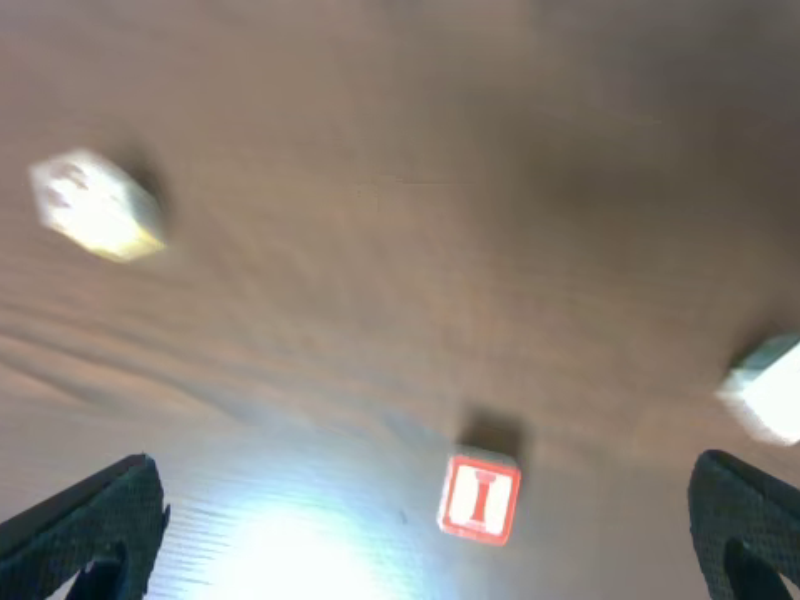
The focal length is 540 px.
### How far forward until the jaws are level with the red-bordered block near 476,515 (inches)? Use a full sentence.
Projected onto the approach axis, the distance from the fingertips to the red-bordered block near 476,515 comes to 4.2 inches.

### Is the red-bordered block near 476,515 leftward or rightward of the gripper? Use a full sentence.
Horizontally, the red-bordered block near 476,515 is offset from the gripper to the right.

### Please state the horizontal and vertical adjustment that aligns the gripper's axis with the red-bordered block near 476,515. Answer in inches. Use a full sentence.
Move the gripper 1.0 inches to the right and 4.6 inches down.

